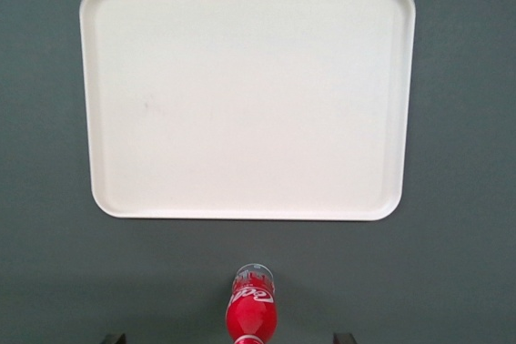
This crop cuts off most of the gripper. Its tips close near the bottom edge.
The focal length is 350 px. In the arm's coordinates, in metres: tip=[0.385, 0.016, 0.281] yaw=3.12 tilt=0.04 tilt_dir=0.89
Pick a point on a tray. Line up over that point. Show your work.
Tray: pixel (246, 108)
Where the gripper would land: (247, 224)
Offset right in the image ≈ 0.001 m
Offset up in the image ≈ 0.140 m
Image right, in the arm's axes = (cos(yaw), sin(yaw)) = (cos(3.12), sin(3.12)) = (-1.000, 0.022)
Image up, in the arm's axes = (-sin(yaw), cos(yaw)) = (-0.022, -1.000)
Move = offset right * image right + offset up * image up = 0.001 * (-1.000, 0.022) + 0.140 * (-0.022, -1.000) = (-0.004, -0.140) m
New position = tip + move = (0.385, 0.016) + (-0.004, -0.140) = (0.381, -0.124) m
Distance to move = sqrt((-0.004)^2 + (-0.140)^2) = 0.140 m
Lined up before moving (within 0.02 m)? 0.140 >= 0.02, so no
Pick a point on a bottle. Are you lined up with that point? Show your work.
Bottle: pixel (251, 322)
Where the gripper would land: (247, 224)
Offset right in the image ≈ 0.007 m
Offset up in the image ≈ -0.064 m
Image right, in the arm's axes = (cos(yaw), sin(yaw)) = (cos(3.12), sin(3.12)) = (-1.000, 0.022)
Image up, in the arm's axes = (-sin(yaw), cos(yaw)) = (-0.022, -1.000)
Move = offset right * image right + offset up * image up = 0.007 * (-1.000, 0.022) + (-0.064) * (-0.022, -1.000) = (-0.006, 0.064) m
New position = tip + move = (0.385, 0.016) + (-0.006, 0.064) = (0.379, 0.080) m
Distance to move = sqrt((-0.006)^2 + 0.064^2) = 0.064 m
Lined up (within 0.02 m)? 0.064 >= 0.02, so no
